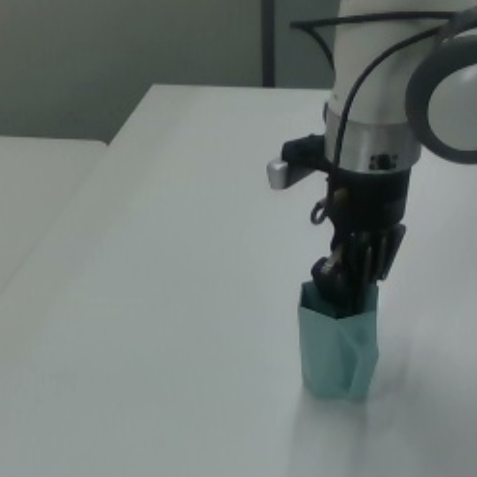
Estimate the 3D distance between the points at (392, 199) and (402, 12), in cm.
17.7
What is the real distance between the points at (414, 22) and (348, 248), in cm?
21.8
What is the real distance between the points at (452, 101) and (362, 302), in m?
0.317
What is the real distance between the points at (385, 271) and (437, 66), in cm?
30.1
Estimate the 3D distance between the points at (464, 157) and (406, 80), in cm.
10.8
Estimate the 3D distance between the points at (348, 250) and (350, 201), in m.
0.048
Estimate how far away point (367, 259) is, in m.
1.136
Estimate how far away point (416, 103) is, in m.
0.937
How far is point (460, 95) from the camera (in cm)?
90.5
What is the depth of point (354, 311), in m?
1.175
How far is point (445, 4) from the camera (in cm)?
97.8
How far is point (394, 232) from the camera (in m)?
1.172
